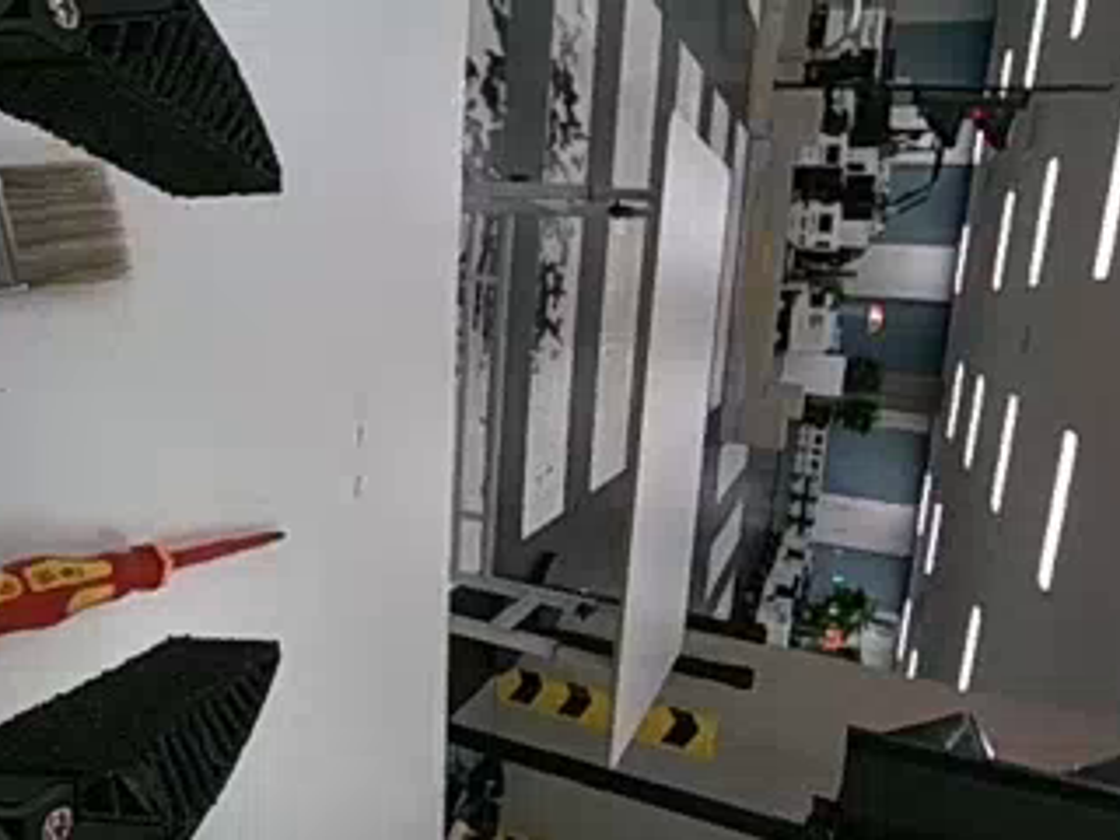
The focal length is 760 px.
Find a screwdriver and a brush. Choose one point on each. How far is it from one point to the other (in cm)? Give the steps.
Screwdriver: pixel (15, 600), depth: about 30.2 cm
Brush: pixel (26, 232), depth: about 30.4 cm
Offset across the image: about 14.9 cm
Depth offset = 30.4 - 30.2 = 0.2 cm
Distance = sqrt(offset across the image^2 + depth offset^2) = sqrt(14.9^2 + 0.2^2) = 14.9 cm
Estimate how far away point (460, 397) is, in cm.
213.0
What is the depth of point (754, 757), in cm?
246.8
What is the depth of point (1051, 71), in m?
7.099
